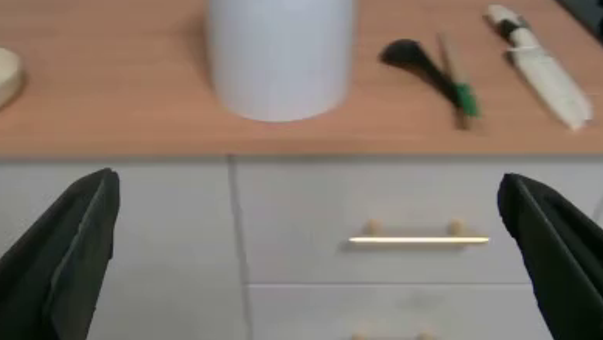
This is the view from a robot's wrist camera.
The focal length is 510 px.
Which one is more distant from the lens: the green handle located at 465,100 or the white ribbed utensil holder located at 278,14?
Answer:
the green handle
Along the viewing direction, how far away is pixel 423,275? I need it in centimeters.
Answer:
55 centimeters
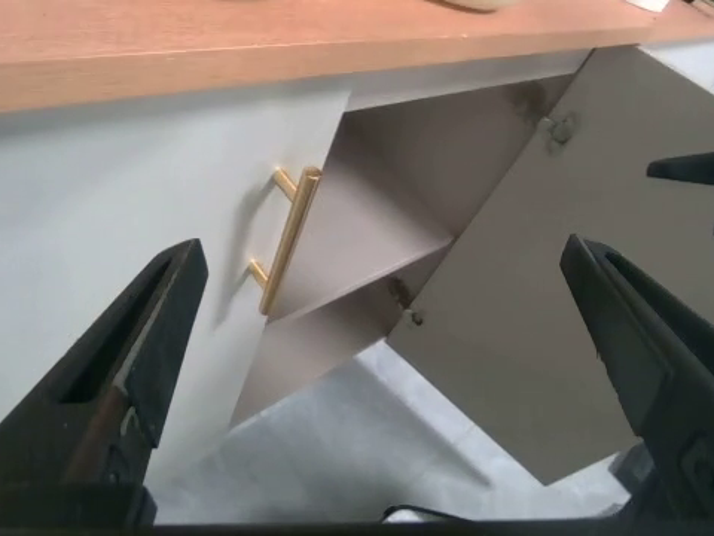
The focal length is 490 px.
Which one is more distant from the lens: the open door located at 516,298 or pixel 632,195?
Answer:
the open door located at 516,298
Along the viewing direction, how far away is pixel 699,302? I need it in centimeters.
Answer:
55 centimeters
